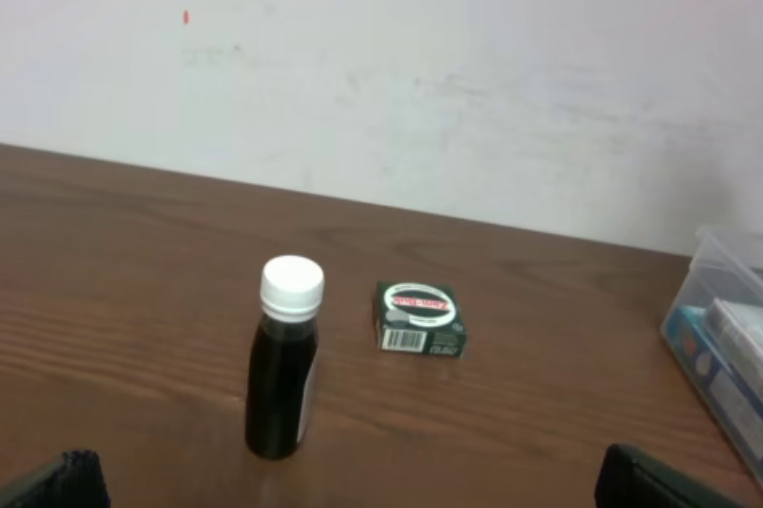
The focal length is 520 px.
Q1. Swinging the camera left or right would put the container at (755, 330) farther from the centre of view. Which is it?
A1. left

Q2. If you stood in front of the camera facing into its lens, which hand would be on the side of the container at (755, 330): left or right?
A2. left

